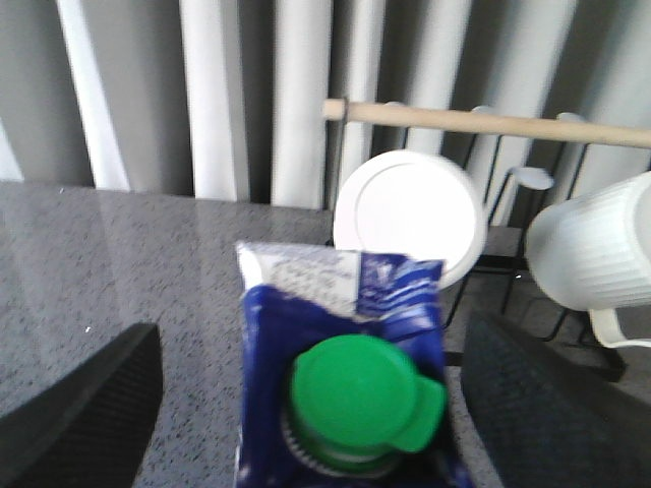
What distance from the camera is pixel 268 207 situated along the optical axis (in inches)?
21.16

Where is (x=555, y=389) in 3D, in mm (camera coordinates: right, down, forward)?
(35, 25, 76)

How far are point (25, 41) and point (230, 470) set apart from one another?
1.385 ft

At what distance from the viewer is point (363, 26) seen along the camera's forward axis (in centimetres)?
43.1

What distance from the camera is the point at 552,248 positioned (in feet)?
1.10

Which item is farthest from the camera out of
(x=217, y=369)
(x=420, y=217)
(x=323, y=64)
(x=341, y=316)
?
(x=323, y=64)

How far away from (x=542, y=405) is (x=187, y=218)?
1.523ft

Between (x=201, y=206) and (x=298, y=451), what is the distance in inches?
16.95

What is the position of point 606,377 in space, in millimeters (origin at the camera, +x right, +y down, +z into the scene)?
(208, 116, 373)

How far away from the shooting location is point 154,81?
19.09 inches

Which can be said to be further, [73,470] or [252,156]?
[252,156]

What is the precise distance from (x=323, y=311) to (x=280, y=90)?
1.174 ft

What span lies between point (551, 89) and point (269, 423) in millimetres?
462

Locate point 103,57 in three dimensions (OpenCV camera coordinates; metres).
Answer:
(-0.197, -0.146, 0.445)

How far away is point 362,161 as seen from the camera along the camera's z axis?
0.49 metres

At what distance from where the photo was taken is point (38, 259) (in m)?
0.44

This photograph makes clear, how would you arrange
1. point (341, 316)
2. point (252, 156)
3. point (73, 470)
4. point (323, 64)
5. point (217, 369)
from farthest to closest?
point (252, 156), point (323, 64), point (217, 369), point (341, 316), point (73, 470)

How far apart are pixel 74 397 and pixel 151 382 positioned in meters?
0.02

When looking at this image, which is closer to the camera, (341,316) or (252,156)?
(341,316)

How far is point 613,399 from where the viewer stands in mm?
73

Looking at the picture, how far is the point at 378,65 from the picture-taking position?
18.34 inches

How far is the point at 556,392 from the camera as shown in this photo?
75 millimetres

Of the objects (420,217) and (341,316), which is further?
(420,217)
